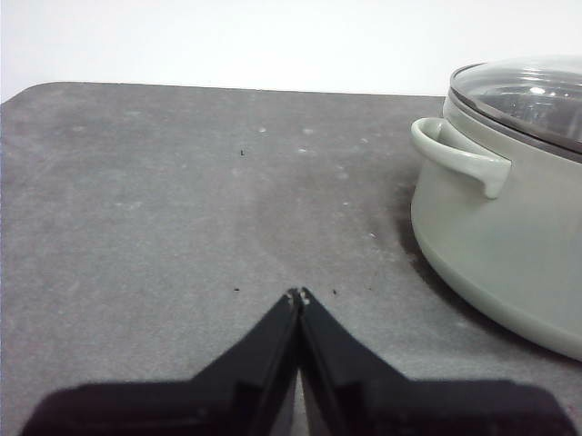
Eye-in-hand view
Operator: Does point (442, 154) appear closer to the camera than point (67, 54) in this picture? Return a boolean.
Robot: true
Operator: depth of point (338, 272)
[millimeters] Digits only.
Robot: 331
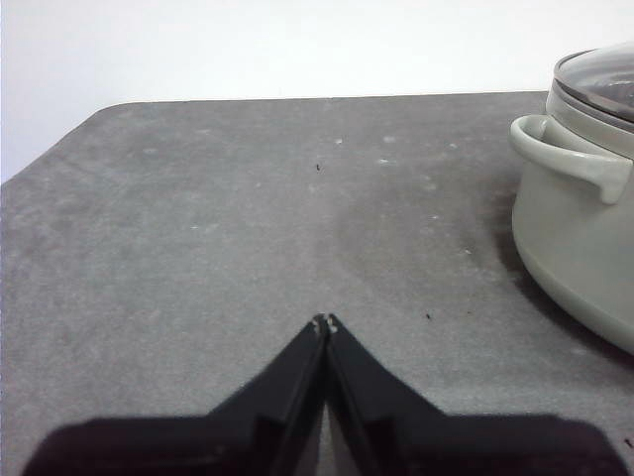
Operator: Does point (139, 322) appear closer to the camera than point (616, 439) in this picture? Return a boolean.
Robot: false
Operator: depth of point (220, 327)
[millimeters] Digits only.
Robot: 298
